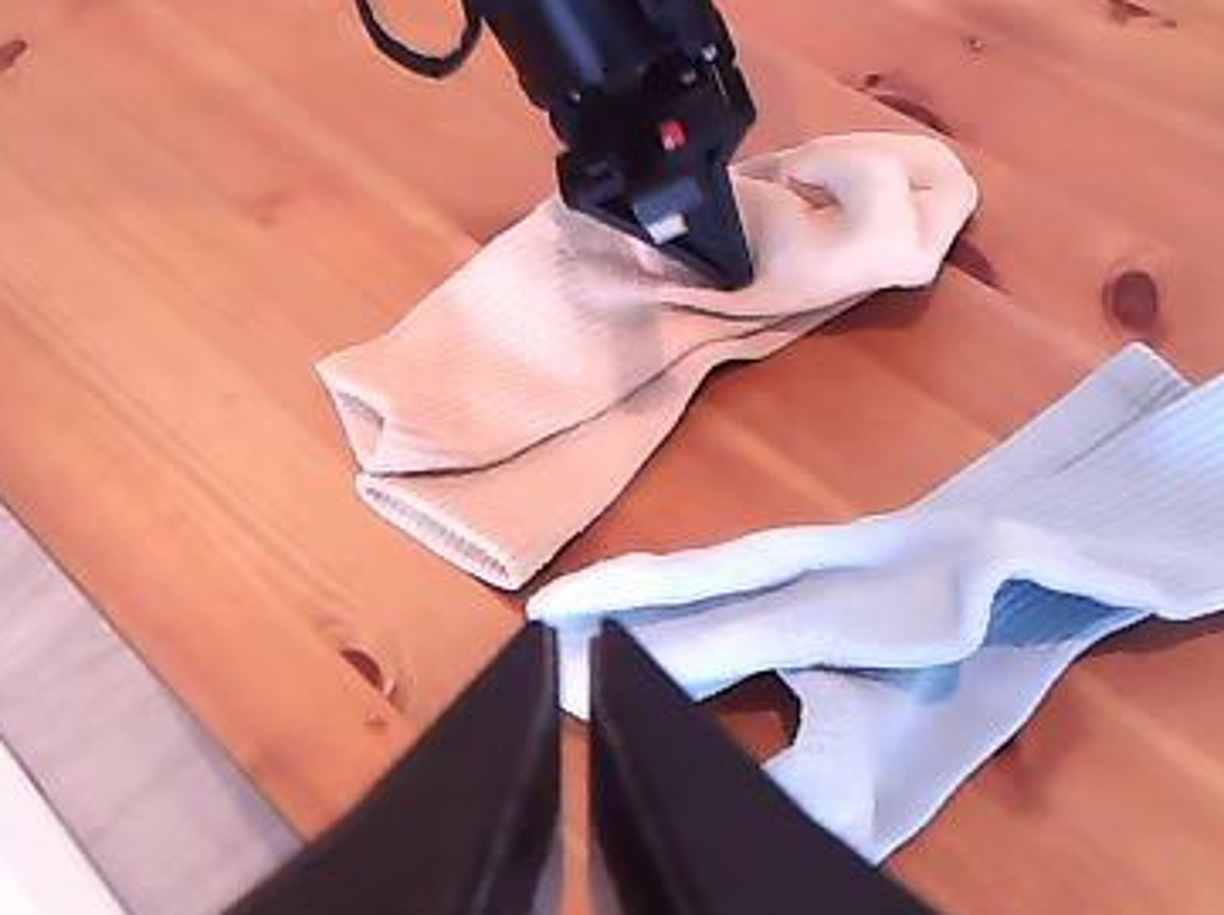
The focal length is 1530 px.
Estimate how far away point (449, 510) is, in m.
0.471
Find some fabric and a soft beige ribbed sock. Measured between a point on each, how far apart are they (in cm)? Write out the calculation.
Fabric: pixel (920, 628), depth ≈ 38.4 cm
Soft beige ribbed sock: pixel (513, 404), depth ≈ 48.8 cm
Offset across the image ≈ 11.6 cm
Depth offset = 48.8 - 38.4 = 10.4 cm
Total distance = sqrt(offset across the image^2 + depth offset^2) = sqrt(11.6^2 + 10.4^2) = 15.6 cm
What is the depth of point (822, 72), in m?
0.570
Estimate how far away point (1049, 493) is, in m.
0.441
